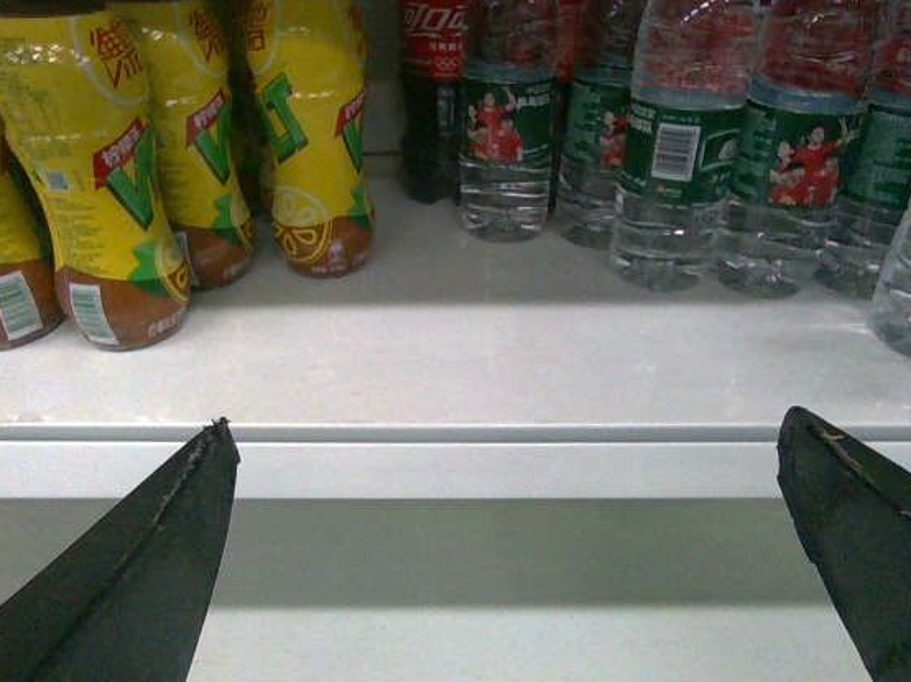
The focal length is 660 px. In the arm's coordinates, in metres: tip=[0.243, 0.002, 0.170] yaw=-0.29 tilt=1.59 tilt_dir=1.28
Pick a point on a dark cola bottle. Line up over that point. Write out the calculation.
Dark cola bottle: pixel (433, 58)
Going straight down, the gripper lands: below the picture
Offset right in the picture ≈ -0.013 m
Offset up in the picture ≈ 0.415 m
Picture right, in the arm's axes = (cos(yaw), sin(yaw)) = (cos(-0.29), sin(-0.29)) = (0.958, -0.286)
Picture up, in the arm's axes = (-sin(yaw), cos(yaw)) = (0.286, 0.958)
Move = offset right × picture right + offset up × picture up = -0.013 × (0.958, -0.286) + 0.415 × (0.286, 0.958) = (0.106, 0.401) m
Goal = tip + move = (0.243, 0.002) + (0.106, 0.401) = (0.349, 0.403) m
Length of the move = √(0.106² + 0.401²) = 0.415 m
Lined up already (within 0.02 m)? 0.415 ≥ 0.02, so no
